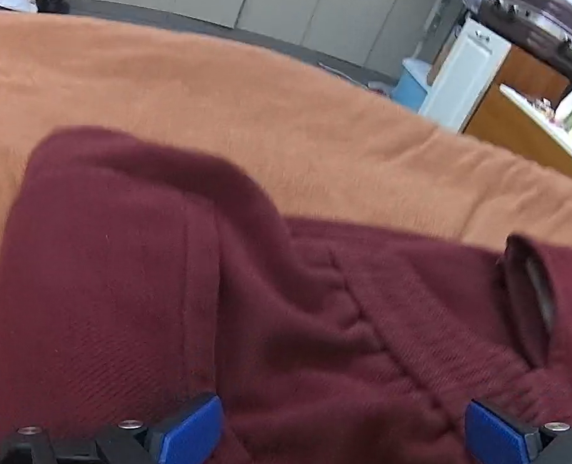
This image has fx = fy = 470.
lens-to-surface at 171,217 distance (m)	0.197
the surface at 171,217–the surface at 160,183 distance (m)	0.025
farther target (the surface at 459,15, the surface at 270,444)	surface at 459,15
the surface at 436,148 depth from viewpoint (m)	0.504
